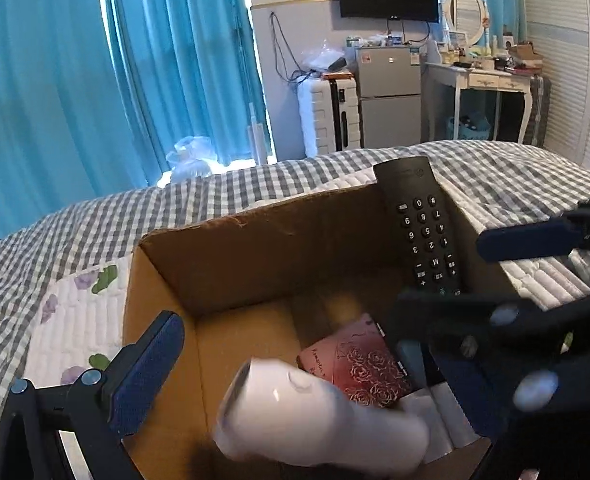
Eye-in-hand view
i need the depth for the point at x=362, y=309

Approximately 0.251 meters.

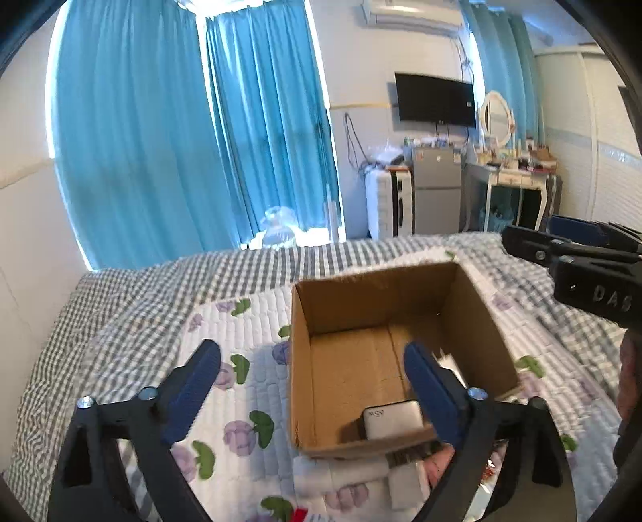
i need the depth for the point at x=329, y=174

Approximately 2.012 meters.

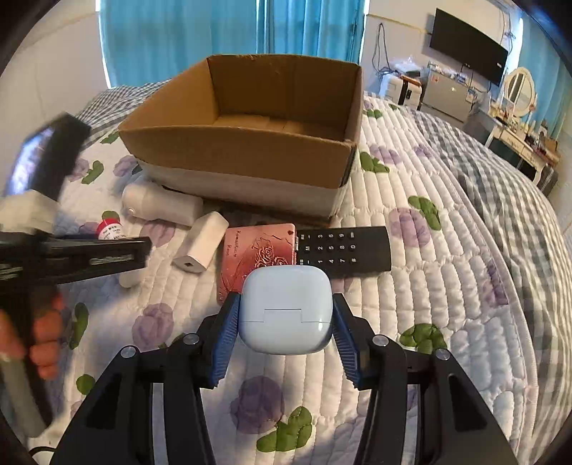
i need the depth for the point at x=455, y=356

Approximately 0.102 meters.

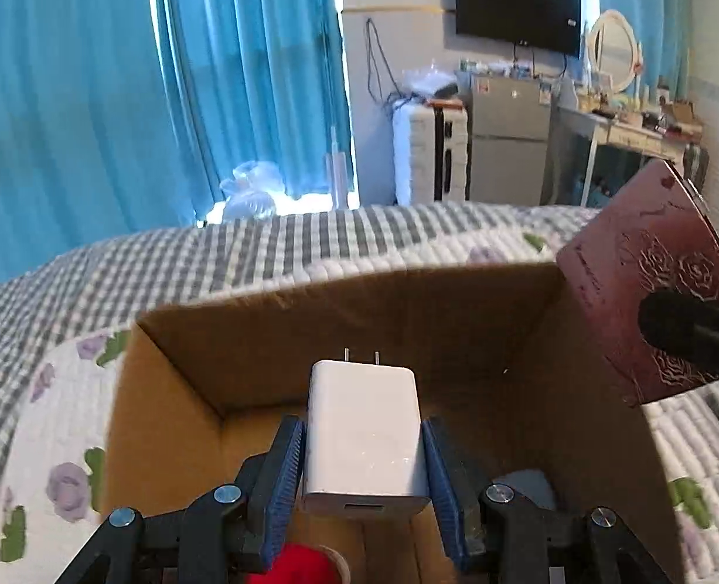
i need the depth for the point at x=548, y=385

Approximately 0.185 meters.

